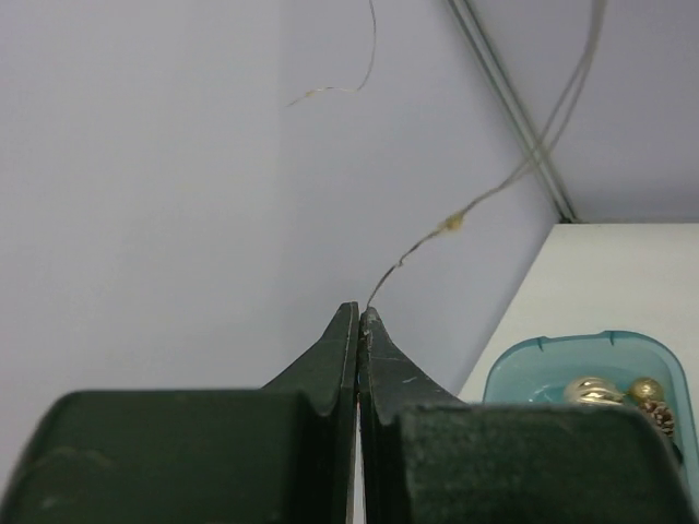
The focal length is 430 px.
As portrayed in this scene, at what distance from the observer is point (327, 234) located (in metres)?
0.612

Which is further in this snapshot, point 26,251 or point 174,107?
point 174,107

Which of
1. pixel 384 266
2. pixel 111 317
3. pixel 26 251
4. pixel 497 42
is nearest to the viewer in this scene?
pixel 26 251

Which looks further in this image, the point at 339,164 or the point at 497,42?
the point at 497,42

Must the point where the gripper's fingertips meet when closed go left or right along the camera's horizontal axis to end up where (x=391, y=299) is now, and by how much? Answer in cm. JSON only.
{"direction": "right", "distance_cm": 5.8}

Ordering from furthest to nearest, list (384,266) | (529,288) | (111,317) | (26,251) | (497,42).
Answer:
(529,288) → (497,42) → (384,266) → (111,317) → (26,251)

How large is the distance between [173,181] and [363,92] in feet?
1.014

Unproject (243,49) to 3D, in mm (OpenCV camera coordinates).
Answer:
(-140, -266, 528)

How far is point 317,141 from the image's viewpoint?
1.951 ft

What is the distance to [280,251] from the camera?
0.572m

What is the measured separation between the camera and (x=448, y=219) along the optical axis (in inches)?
29.47

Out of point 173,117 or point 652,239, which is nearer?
point 173,117

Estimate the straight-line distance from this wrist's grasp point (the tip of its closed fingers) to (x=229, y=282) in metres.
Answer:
0.418

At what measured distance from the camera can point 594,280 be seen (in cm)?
76.2

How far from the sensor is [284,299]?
0.581 metres

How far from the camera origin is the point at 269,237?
56.3 cm

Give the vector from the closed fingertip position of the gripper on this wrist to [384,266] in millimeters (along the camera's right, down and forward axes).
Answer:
(46, -13, 526)

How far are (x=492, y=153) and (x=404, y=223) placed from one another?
25.7 cm

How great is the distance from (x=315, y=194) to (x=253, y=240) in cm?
11.0

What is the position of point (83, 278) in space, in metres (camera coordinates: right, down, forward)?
(-0.287, 0.017, 0.447)

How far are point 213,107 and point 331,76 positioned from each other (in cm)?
18.1

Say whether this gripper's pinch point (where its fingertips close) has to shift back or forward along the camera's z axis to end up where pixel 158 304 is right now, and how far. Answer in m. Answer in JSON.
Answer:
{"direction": "forward", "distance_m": 0.341}

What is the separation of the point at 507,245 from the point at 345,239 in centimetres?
38.2

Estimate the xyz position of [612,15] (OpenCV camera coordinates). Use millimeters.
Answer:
(370, -355, 606)

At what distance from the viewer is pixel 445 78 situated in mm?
727

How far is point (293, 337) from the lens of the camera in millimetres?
590

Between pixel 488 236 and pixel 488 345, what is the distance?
0.208 m
